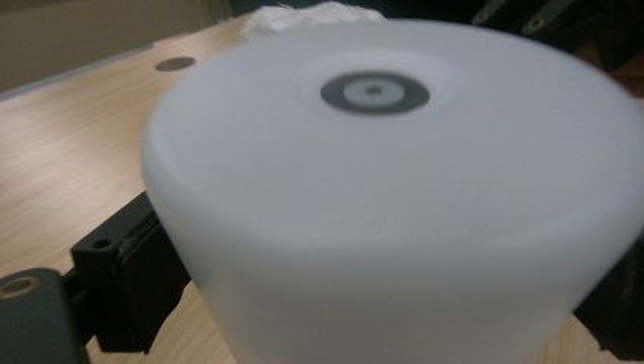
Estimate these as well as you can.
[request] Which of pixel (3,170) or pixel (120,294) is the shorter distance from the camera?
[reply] Pixel (120,294).
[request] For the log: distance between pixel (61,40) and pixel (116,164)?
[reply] About 54.1 in.
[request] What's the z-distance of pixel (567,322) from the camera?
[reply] About 5.8 in.
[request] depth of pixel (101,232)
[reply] About 2.8 in.
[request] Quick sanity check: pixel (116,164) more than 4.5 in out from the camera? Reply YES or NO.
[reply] YES.
